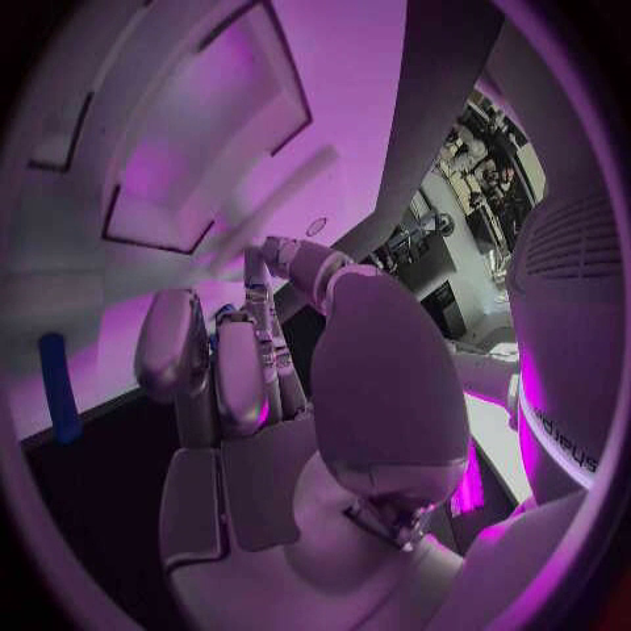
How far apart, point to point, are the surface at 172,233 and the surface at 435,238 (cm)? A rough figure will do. 155
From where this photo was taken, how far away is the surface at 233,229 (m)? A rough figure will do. 0.10
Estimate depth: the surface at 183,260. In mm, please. 86
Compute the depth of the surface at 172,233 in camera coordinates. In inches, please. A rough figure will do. 2
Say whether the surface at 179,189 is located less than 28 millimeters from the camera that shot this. No
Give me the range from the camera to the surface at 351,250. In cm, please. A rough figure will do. 36
